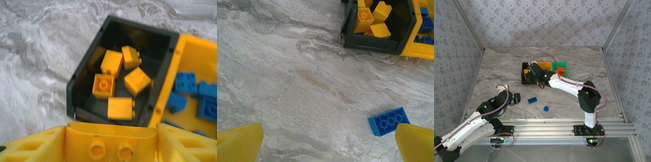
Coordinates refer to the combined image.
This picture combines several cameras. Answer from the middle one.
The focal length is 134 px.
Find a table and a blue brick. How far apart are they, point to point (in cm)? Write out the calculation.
Table: pixel (284, 84), depth ≈ 23.7 cm
Blue brick: pixel (388, 121), depth ≈ 22.6 cm
Gap across the image ≈ 19.0 cm
Depth gap = 23.7 - 22.6 = 1.1 cm
Straight-line distance = √(gap across the image² + depth gap²) = √(19.0² + 1.1²) = 19.0 cm
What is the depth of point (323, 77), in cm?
25.5
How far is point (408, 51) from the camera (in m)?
0.263
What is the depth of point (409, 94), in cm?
27.6
